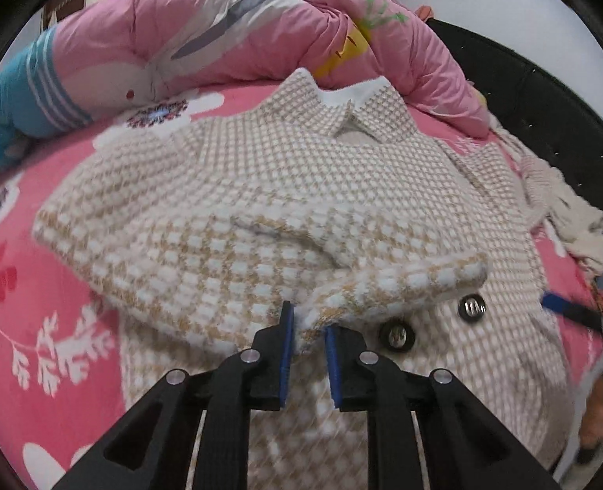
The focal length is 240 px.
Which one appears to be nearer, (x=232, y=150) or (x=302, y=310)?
(x=302, y=310)

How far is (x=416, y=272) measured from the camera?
0.352 ft

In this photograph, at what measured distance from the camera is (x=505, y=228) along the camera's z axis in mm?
213

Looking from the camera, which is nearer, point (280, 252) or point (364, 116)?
point (280, 252)

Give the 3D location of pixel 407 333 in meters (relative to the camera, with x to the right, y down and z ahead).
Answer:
(0.065, 0.054, 0.132)

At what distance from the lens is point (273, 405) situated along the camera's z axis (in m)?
0.063

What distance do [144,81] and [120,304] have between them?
46.8cm

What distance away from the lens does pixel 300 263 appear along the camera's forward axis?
13.5 centimetres

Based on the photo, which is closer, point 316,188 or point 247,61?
point 316,188

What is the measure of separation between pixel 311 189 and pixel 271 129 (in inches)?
4.32

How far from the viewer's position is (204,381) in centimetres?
6.9

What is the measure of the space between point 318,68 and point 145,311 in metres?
0.503

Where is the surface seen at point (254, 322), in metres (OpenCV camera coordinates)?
(-0.024, 0.039, 0.116)

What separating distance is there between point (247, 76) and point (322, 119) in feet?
0.801

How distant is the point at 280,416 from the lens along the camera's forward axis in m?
0.105

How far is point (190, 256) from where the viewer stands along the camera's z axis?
12.8cm

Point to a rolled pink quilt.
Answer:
(226, 41)

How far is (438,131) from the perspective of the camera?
43.0 cm
